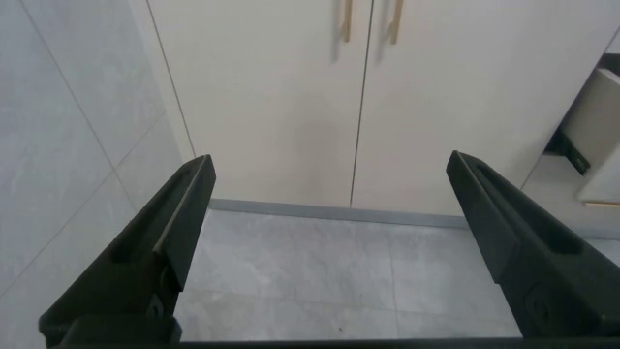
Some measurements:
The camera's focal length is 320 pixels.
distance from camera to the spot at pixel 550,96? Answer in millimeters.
631 millimeters.
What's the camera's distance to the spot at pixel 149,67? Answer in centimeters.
65.3 centimeters.
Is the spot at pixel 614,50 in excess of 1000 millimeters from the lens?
No.
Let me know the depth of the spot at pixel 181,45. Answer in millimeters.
625 millimeters.
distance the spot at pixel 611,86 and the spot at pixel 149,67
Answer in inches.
34.5 inches.
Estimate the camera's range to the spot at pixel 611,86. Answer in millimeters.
552 millimeters.
